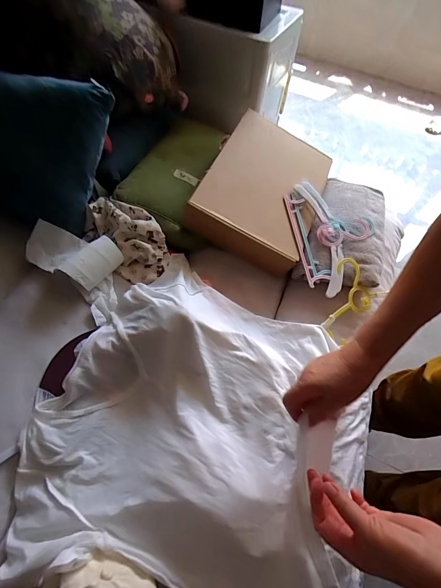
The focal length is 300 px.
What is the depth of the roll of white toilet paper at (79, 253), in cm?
63.4
